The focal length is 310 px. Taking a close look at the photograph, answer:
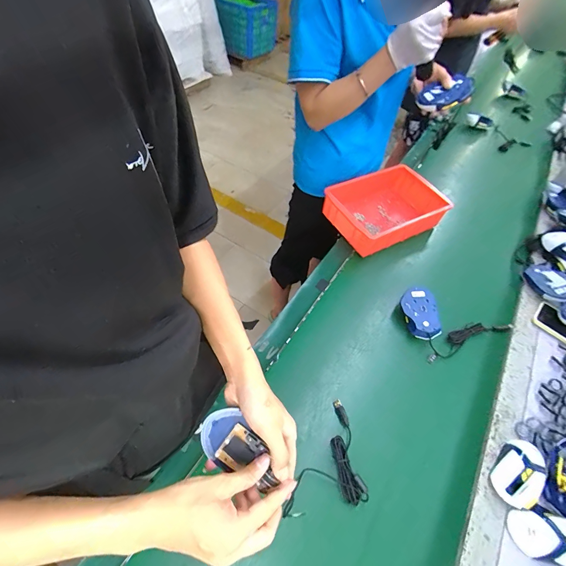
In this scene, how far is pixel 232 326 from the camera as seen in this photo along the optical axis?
15.42 inches

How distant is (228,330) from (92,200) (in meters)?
0.223

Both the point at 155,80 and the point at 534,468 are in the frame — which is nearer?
the point at 155,80

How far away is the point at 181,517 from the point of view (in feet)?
0.962

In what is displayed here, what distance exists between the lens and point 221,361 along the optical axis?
1.325ft

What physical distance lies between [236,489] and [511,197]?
1240mm

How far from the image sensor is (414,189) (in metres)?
0.895

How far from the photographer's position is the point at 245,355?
0.382 metres

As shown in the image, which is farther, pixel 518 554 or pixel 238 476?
pixel 518 554

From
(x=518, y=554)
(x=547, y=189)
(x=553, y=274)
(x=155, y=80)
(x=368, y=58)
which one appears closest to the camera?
(x=155, y=80)

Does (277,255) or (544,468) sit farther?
(277,255)

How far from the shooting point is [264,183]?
91.35 inches

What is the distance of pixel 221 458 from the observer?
1.211ft

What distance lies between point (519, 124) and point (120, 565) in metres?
1.882

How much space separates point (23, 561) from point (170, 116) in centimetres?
39.9

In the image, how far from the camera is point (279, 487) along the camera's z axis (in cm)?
34.6

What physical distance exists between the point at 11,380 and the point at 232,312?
0.234 m

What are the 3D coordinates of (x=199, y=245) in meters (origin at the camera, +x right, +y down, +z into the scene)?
(-0.108, -0.049, 0.407)

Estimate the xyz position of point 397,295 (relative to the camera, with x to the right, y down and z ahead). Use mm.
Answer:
(268, 30, 730)

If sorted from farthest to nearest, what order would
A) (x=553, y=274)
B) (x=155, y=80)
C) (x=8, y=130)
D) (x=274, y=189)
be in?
1. (x=274, y=189)
2. (x=553, y=274)
3. (x=155, y=80)
4. (x=8, y=130)

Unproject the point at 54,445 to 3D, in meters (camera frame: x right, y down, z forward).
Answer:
(-0.188, 0.134, 0.257)

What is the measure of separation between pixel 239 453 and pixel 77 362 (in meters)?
0.230

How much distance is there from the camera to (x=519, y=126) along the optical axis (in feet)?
4.440
